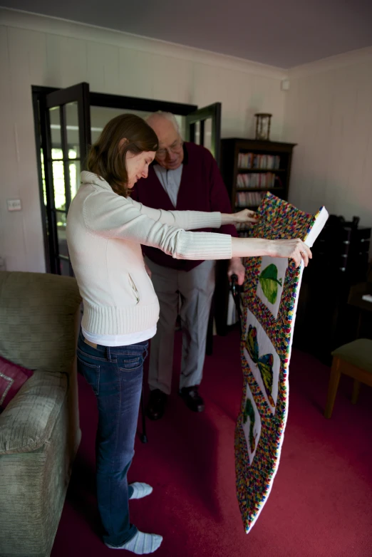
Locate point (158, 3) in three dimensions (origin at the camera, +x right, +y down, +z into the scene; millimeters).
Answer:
(-165, -1653, 2271)

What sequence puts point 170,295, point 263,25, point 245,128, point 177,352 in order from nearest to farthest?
point 170,295, point 263,25, point 177,352, point 245,128

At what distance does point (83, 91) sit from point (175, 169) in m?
0.80

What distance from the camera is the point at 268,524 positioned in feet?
5.24

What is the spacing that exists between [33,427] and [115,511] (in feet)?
1.53

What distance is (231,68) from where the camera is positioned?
3473 millimetres

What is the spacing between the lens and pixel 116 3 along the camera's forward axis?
2.28 metres

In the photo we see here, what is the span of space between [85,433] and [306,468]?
1187 millimetres

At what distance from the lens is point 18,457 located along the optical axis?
4.02ft

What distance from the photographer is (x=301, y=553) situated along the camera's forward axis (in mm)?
1479

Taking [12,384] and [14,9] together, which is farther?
[14,9]

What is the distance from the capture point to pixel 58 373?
5.16 feet

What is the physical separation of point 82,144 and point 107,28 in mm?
1031

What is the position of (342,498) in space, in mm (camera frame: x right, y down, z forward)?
(718, 1013, 1733)

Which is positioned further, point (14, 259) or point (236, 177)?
point (236, 177)

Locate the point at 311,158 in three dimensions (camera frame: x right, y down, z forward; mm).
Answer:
(1239, -1183, 3719)

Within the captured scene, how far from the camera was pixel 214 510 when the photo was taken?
1.65 meters

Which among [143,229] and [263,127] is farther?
[263,127]

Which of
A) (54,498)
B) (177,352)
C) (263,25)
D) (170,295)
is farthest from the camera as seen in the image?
(177,352)

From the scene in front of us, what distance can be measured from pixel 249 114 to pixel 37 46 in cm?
200

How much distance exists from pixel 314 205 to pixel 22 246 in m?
2.71

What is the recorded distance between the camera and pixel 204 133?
3.12 metres

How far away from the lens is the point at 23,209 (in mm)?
2807
